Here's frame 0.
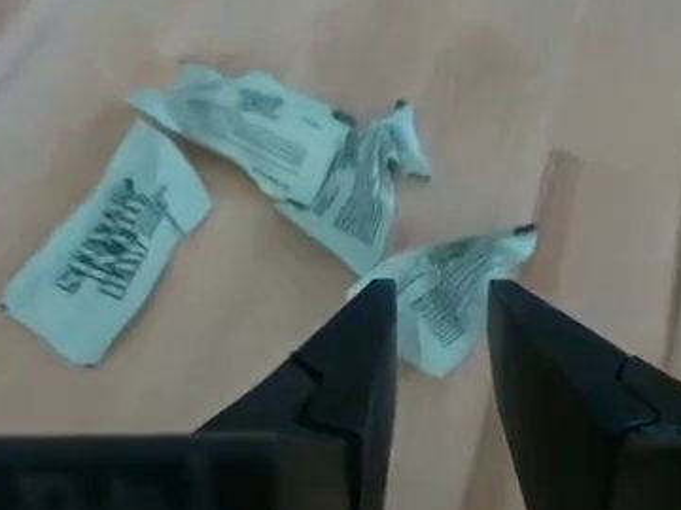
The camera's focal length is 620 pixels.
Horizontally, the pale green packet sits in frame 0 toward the left.
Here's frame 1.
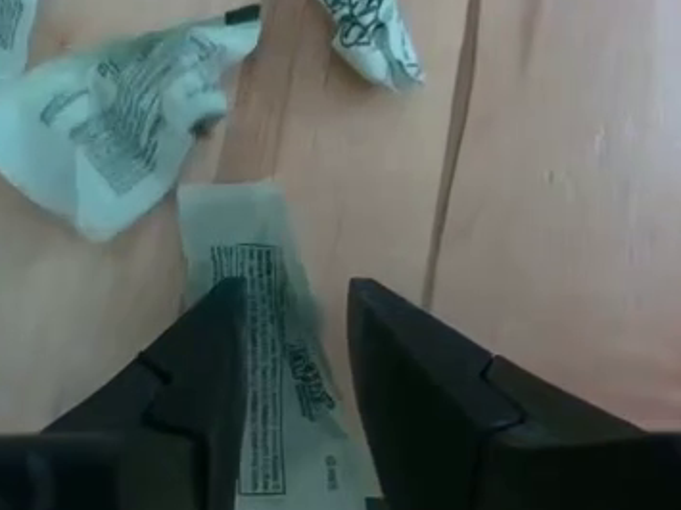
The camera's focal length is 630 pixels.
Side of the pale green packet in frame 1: left.
